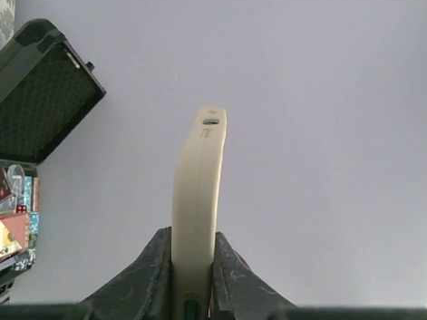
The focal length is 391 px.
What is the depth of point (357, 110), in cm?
84.0
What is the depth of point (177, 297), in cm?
10.6
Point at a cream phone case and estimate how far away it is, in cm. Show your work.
Pixel: (200, 192)
Endpoints: (170, 251), (214, 256)
Span in pixels = √((214 − 170)² + (256 − 251)²) = 44 px
Actual span ≈ 1.2 cm
Distance = focal length × actual span ÷ span in pixels = 391 × 1.2 ÷ 44 = 10.7 cm
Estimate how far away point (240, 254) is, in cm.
84.7
